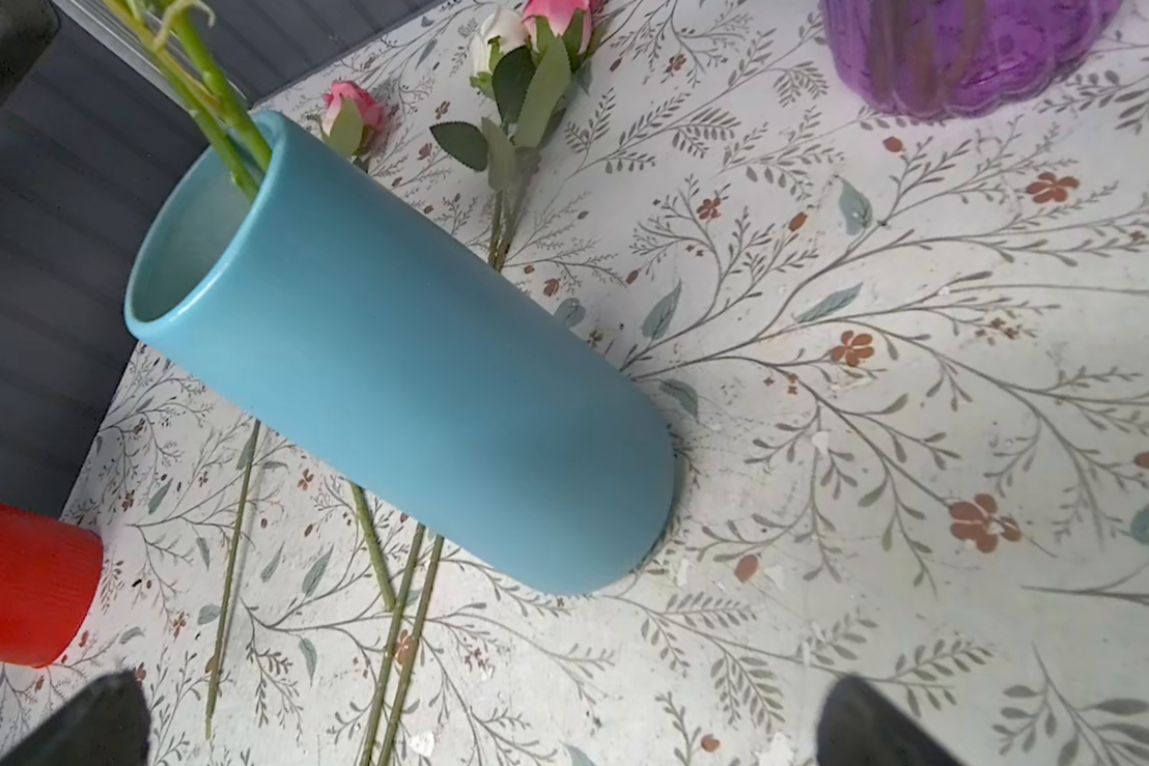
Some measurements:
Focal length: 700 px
A vertical line starts at the photo's centre and slides sideways. To reach a side edge without ever crossing the blue vase, which way should it slide, left or right?

Right.

For the shortest reach from an image edge to the blue vase, should the arm enter from the left or right edge?

Left.

